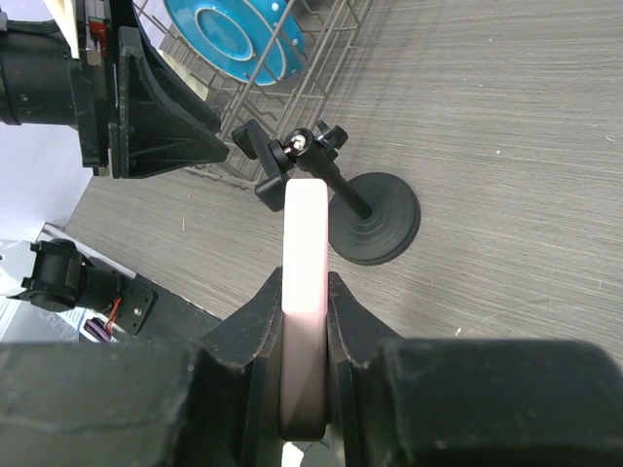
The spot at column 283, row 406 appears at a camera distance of 9.7 cm.
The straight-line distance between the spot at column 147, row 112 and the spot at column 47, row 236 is 68.8 cm.
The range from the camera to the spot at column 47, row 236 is 76.7 cm.
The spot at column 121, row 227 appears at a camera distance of 66.5 cm.
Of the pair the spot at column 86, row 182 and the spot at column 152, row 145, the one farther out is the spot at column 86, row 182.
